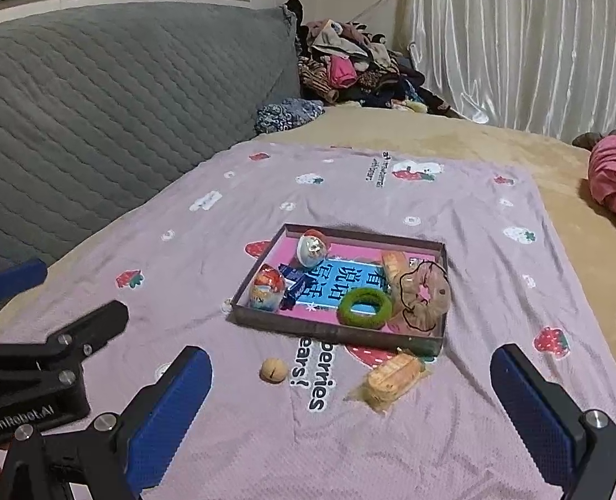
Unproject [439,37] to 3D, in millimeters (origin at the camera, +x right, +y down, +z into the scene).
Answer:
(934, -1618, 2045)

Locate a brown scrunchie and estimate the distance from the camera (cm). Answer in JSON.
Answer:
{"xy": [422, 298], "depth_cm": 45.6}

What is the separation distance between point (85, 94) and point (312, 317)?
0.78m

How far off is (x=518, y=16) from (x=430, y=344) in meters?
2.71

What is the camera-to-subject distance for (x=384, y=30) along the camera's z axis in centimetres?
227.2

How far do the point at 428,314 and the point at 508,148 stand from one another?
42.35 inches

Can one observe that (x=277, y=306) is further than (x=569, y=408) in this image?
Yes

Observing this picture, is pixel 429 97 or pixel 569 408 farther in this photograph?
pixel 429 97

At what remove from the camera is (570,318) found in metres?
0.42

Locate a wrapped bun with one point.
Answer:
(394, 266)

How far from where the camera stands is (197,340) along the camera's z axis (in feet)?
1.52

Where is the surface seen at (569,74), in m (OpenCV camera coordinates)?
(2.034, -1.443, 1.834)

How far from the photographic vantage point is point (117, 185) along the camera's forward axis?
805mm

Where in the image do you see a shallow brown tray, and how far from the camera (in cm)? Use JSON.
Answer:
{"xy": [334, 331], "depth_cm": 44.8}

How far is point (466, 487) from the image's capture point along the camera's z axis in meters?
0.25

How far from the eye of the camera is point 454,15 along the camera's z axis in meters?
1.91

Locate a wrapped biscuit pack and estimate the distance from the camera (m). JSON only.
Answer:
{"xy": [394, 376], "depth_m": 0.363}

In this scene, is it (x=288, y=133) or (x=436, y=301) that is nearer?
(x=436, y=301)

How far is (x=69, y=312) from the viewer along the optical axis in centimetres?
48.3

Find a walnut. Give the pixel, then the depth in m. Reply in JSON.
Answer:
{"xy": [272, 370], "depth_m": 0.397}

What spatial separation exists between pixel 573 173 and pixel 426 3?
1.91m

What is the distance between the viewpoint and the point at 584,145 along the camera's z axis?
4.217 feet

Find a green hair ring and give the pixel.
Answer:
[364,307]
